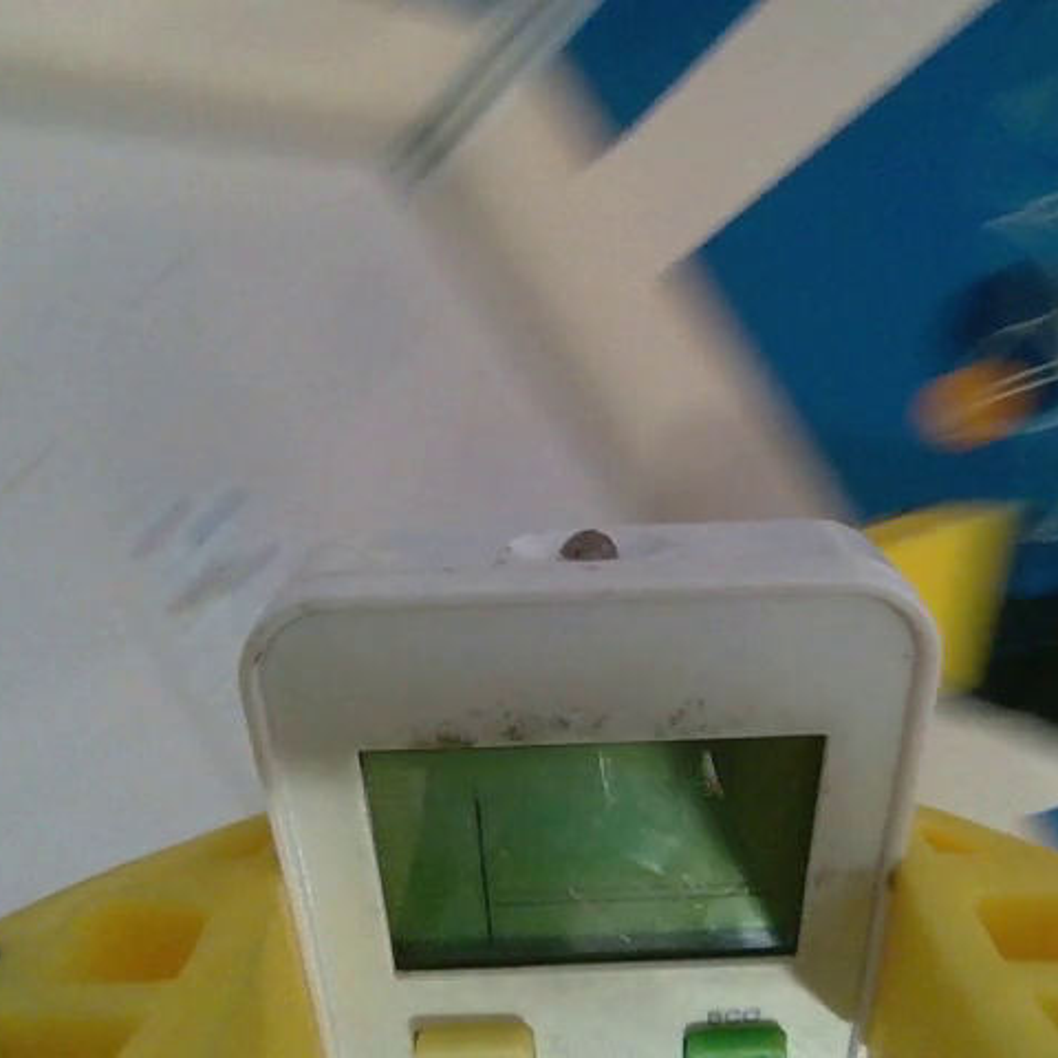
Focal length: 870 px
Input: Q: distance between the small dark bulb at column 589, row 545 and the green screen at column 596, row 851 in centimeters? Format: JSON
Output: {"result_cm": 2.6}
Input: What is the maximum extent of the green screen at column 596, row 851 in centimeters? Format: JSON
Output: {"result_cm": 3.7}
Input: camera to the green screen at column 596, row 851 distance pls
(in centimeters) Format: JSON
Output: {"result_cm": 7.4}
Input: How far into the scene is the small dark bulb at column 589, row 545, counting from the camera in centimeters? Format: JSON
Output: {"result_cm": 7.3}
